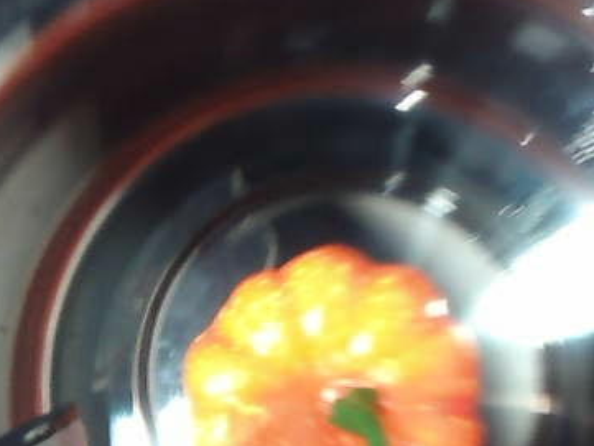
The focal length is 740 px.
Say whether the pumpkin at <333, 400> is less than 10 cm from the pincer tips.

yes

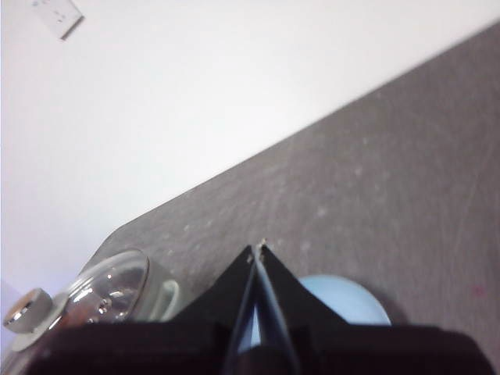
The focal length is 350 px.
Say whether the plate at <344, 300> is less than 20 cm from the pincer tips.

no

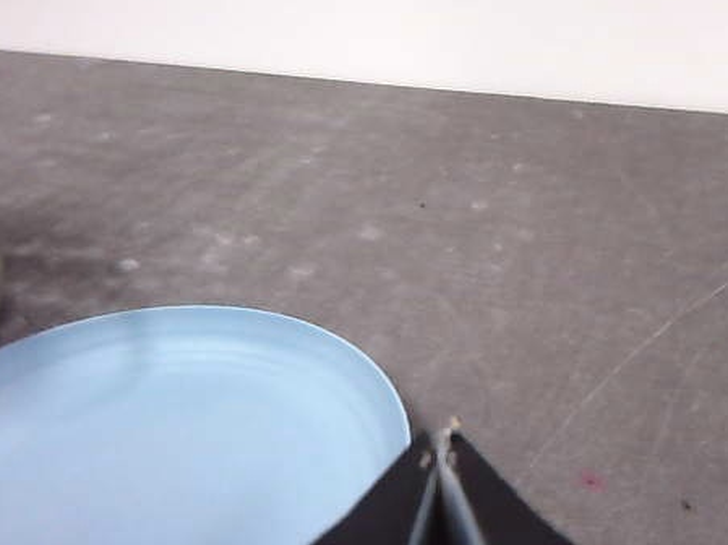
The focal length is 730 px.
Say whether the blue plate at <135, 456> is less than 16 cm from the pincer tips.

no

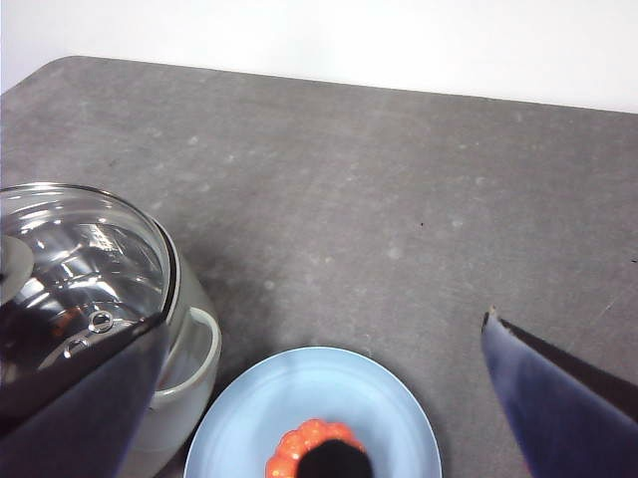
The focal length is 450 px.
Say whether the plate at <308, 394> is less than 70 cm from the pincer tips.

yes

